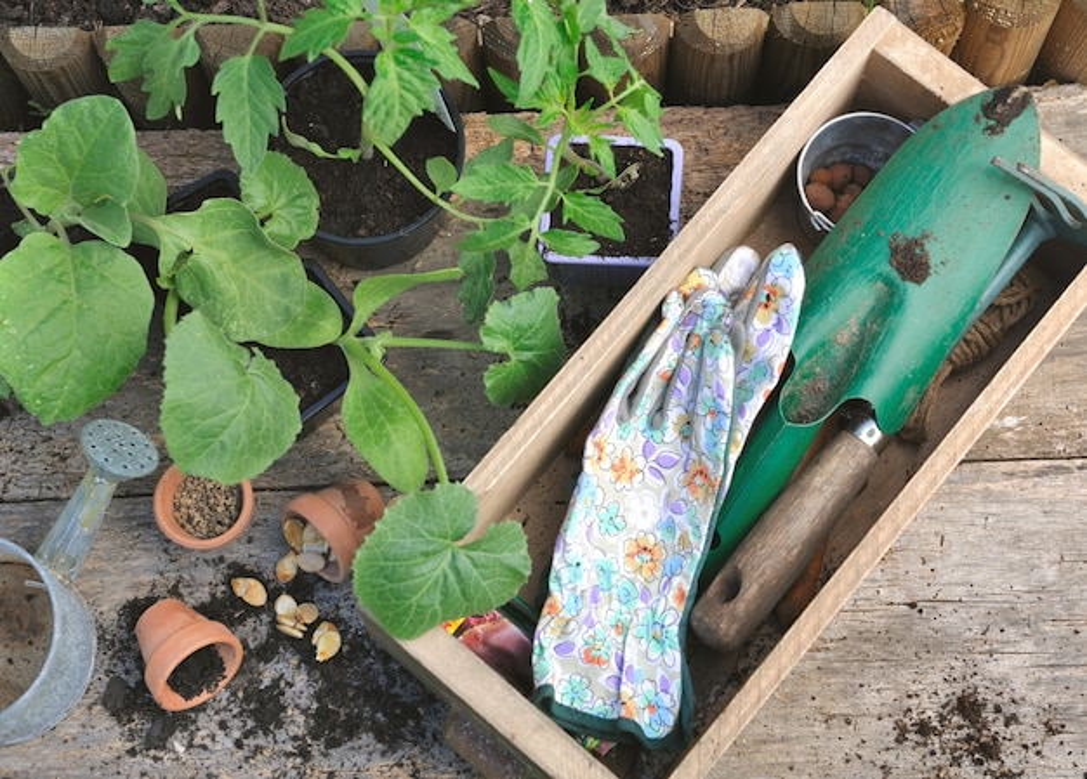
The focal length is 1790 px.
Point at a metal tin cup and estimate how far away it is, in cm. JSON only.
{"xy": [846, 150], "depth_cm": 92.7}
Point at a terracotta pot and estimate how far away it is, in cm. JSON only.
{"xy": [179, 644], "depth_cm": 87.1}
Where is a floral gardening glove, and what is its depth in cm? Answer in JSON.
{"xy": [658, 502], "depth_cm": 87.9}
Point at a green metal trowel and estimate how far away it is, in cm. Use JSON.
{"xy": [869, 342], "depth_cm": 86.0}
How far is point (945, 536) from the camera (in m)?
0.92
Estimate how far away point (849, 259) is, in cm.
86.6
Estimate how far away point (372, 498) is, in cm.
90.1
